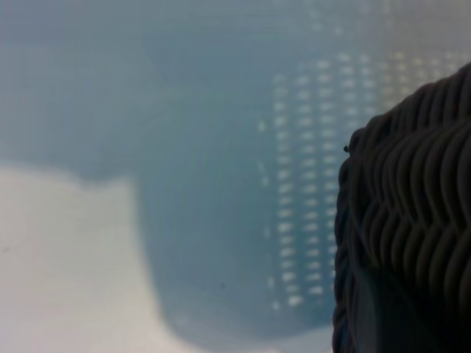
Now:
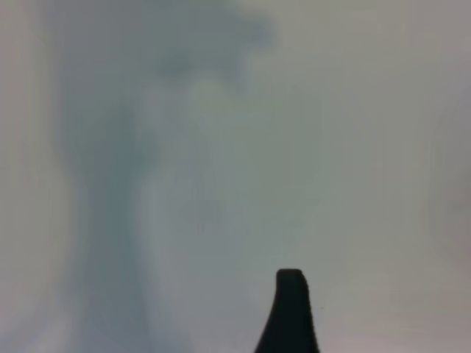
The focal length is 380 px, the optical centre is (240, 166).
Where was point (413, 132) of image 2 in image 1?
[85, 89]
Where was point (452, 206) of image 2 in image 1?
[186, 242]
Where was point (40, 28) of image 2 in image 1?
out of view
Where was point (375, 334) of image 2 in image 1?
out of view
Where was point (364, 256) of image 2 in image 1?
out of view
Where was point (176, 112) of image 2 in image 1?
out of view
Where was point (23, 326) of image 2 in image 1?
out of view
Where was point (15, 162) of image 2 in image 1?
out of view
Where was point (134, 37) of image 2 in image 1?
out of view
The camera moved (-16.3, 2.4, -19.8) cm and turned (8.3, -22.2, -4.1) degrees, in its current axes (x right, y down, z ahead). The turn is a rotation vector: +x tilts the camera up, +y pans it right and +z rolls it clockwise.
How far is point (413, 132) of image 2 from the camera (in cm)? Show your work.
Same point in image 1: (85, 89)
Lens distortion: small
Corrected for the turn = (85, 89) rotated by (-8.3, 22.2, 4.1) degrees = (245, 144)
Shift in x = 245 - 413 = -168 px
Pixels from centre = 245 - 240 = 5 px
Depth = (focal length * move right - pixels from centre * move ahead) / shift = (380 * (-16.3) - 5 * (-19.8)) / (-168) = (-6194 - (-99)) / (-168) = -6095 / (-168) = 36.3 cm
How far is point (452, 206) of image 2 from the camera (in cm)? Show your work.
Same point in image 1: (186, 242)
Lens distortion: small
Corrected for the turn = (186, 242) rotated by (-8.3, 22.2, 4.1) degrees = (329, 305)
Shift in x = 329 - 452 = -123 px
Pixels from centre = 329 - 240 = 89 px
Depth = (focal length * move right - pixels from centre * move ahead) / shift = (380 * (-16.3) - 89 * (-19.8)) / (-123) = (-6194 - (-1762.2)) / (-123) = -4431.8 / (-123) = 36.0 cm
